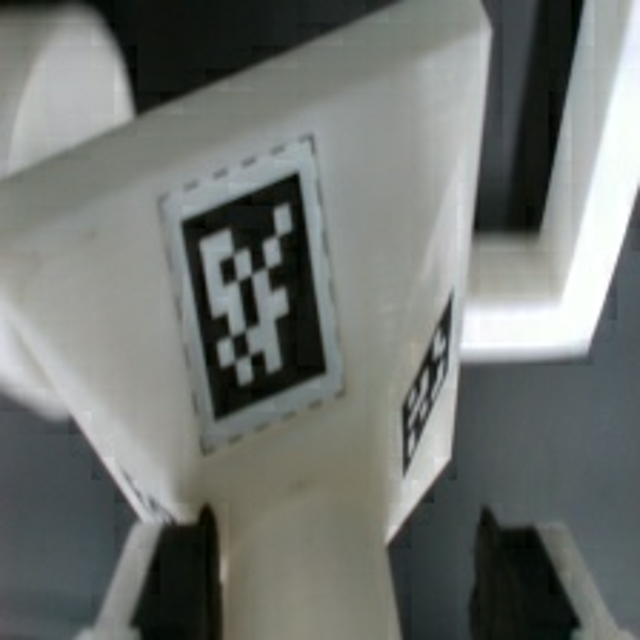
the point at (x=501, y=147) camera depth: 8 inches
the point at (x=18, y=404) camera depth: 11 inches
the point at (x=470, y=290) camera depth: 8 inches
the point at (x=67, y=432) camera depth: 11 inches
